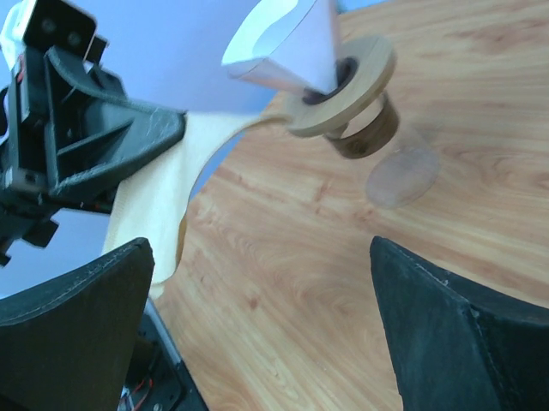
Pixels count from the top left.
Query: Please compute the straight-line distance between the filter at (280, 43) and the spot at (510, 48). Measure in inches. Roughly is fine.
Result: Around 13 inches.
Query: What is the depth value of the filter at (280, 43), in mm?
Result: Maybe 264 millimeters.
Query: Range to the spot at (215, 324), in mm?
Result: It's 472 millimeters away.
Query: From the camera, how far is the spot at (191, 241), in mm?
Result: 641 millimeters, roughly.
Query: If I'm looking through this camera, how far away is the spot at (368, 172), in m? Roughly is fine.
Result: Approximately 0.44 meters.
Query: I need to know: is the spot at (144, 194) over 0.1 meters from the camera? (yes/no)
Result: yes
